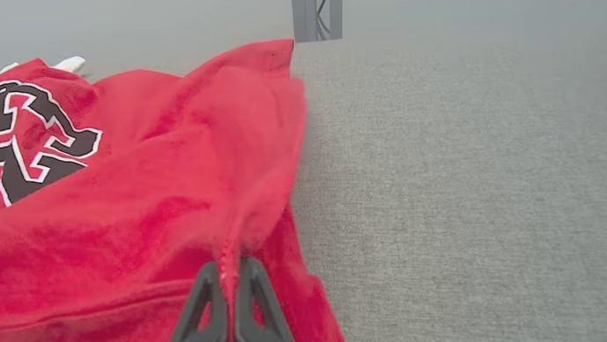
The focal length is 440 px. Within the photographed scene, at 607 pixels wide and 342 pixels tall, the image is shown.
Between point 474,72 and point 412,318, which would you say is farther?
point 474,72

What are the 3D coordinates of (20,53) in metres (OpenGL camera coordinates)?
(-0.460, 0.197, -0.673)

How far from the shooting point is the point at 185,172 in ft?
0.635

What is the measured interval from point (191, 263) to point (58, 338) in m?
0.055

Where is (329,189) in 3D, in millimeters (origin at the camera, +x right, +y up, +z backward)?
(12, -9, -215)

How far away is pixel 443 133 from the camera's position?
25.0 cm

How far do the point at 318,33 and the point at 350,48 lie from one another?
1.064 feet

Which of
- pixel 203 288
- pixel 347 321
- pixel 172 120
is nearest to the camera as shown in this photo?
pixel 203 288

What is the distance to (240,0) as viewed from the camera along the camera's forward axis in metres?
0.635

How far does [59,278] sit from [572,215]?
8.21 inches

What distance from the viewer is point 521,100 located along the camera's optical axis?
27.3 centimetres

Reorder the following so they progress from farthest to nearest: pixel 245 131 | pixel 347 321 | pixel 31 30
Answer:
pixel 31 30
pixel 245 131
pixel 347 321

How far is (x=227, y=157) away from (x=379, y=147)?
85 millimetres

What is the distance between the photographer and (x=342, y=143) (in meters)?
0.246

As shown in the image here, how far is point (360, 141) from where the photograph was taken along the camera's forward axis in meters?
0.246

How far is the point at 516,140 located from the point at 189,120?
0.545 ft

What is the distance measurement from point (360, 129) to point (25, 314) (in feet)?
0.629

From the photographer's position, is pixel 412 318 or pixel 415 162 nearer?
pixel 412 318

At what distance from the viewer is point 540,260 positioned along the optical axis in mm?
178

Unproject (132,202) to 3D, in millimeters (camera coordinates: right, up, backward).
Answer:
(-71, -12, -173)

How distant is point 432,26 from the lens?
657mm

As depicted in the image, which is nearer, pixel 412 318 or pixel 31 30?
pixel 412 318

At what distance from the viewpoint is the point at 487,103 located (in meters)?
0.272
